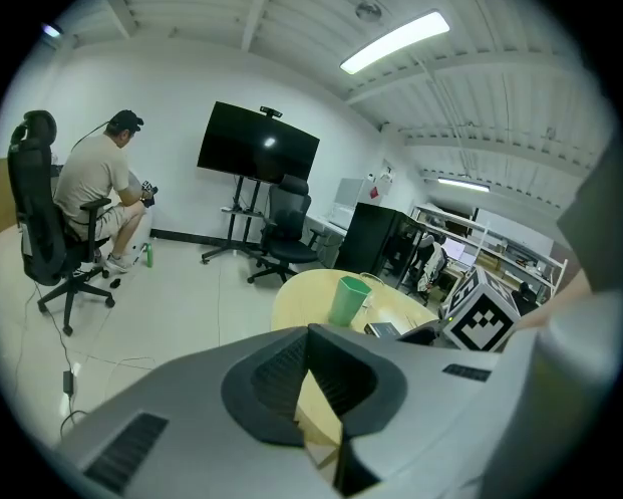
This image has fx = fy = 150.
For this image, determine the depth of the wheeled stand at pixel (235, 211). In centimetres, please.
204.8 centimetres
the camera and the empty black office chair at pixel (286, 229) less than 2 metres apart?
no
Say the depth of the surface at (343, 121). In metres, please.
3.175 metres
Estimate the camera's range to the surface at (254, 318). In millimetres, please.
1583 millimetres
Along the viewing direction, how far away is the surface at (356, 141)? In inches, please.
139.5 inches
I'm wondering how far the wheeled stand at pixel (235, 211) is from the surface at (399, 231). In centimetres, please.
208.7 centimetres
